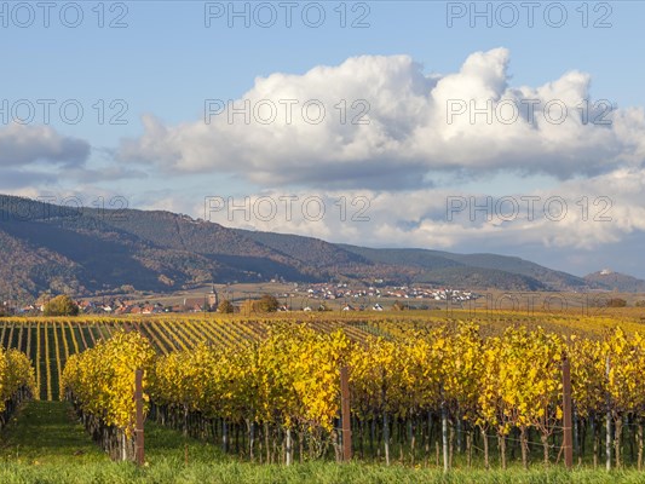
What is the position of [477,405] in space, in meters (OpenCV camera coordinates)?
(6.74, 7.14, 38.12)

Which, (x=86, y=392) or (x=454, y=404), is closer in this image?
(x=454, y=404)

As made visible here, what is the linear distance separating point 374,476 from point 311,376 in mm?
15653

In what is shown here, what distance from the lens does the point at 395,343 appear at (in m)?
44.9

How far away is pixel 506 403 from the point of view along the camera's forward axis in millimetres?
33963

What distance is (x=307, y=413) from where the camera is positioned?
32.4m

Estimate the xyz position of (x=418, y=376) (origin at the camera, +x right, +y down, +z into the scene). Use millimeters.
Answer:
(4255, 6010, 38996)

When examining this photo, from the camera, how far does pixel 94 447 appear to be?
1955 inches

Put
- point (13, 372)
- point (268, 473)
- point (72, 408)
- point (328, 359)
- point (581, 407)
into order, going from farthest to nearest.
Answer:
point (72, 408) → point (13, 372) → point (581, 407) → point (328, 359) → point (268, 473)

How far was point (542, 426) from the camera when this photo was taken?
30.2 metres

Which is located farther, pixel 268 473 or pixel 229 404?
pixel 229 404

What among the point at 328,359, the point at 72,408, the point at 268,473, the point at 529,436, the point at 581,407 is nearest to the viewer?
the point at 268,473

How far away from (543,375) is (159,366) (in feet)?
123

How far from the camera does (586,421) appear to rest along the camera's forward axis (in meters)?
51.6

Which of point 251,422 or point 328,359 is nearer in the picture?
point 328,359

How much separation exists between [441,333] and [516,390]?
22.5ft

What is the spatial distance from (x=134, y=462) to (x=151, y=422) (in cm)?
4849

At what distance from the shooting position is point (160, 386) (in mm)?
57256

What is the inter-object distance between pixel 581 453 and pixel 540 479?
3069 centimetres

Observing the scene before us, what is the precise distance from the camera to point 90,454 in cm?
4460

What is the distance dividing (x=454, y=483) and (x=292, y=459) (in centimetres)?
2257

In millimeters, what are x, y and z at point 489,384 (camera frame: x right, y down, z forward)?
(6391, 5445, 33526)

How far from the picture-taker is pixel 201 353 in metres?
51.9
